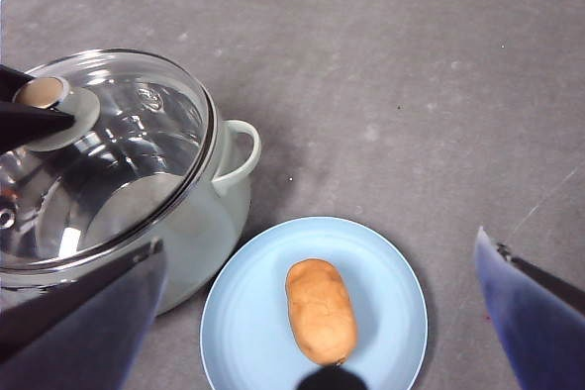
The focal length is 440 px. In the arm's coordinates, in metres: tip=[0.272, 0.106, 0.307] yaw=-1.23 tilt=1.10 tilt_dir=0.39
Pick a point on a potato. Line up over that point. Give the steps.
Potato: pixel (320, 307)
Spot straight below the gripper: below the image
Gap right in the image ≈ -0.021 m
Gap up in the image ≈ 0.086 m
Image right, in the arm's axes = (cos(yaw), sin(yaw)) = (cos(-1.23), sin(-1.23)) = (0.334, -0.942)
Image up, in the arm's axes = (-sin(yaw), cos(yaw)) = (0.942, 0.334)
Move = gap right · image right + gap up · image up = -0.021 · (0.334, -0.942) + 0.086 · (0.942, 0.334) = (0.074, 0.049) m
Target = tip + move = (0.272, 0.106) + (0.074, 0.049) = (0.346, 0.155) m
Distance to move = √(0.074² + 0.049²) = 0.089 m
Lined up before moving (within 0.02 m)? 0.089 ≥ 0.02, so no
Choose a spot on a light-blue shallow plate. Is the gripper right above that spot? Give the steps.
Light-blue shallow plate: pixel (253, 361)
Spot straight below the gripper: below the image
Gap right in the image ≈ -0.085 m
Gap up in the image ≈ 0.063 m
Image right, in the arm's axes = (cos(yaw), sin(yaw)) = (cos(-1.23), sin(-1.23)) = (0.334, -0.942)
Image up, in the arm's axes = (-sin(yaw), cos(yaw)) = (0.942, 0.334)
Move = gap right · image right + gap up · image up = -0.085 · (0.334, -0.942) + 0.063 · (0.942, 0.334) = (0.031, 0.101) m
Target = tip + move = (0.272, 0.106) + (0.031, 0.101) = (0.303, 0.207) m
Distance to move = √(0.031² + 0.101²) = 0.106 m
Lined up (within 0.02 m)? 0.106 ≥ 0.02, so no
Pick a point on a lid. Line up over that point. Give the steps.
Lid: pixel (91, 183)
Spot straight below the gripper: below the image
Gap right in the image ≈ -0.278 m
Gap up in the image ≈ 0.241 m
Image right, in the arm's axes = (cos(yaw), sin(yaw)) = (cos(-1.23), sin(-1.23)) = (0.334, -0.942)
Image up, in the arm's axes = (-sin(yaw), cos(yaw)) = (0.942, 0.334)
Move = gap right · image right + gap up · image up = -0.278 · (0.334, -0.942) + 0.241 · (0.942, 0.334) = (0.134, 0.342) m
Target = tip + move = (0.272, 0.106) + (0.134, 0.342) = (0.406, 0.448) m
Distance to move = √(0.134² + 0.342²) = 0.367 m
Lined up before moving (within 0.02 m)? 0.367 ≥ 0.02, so no
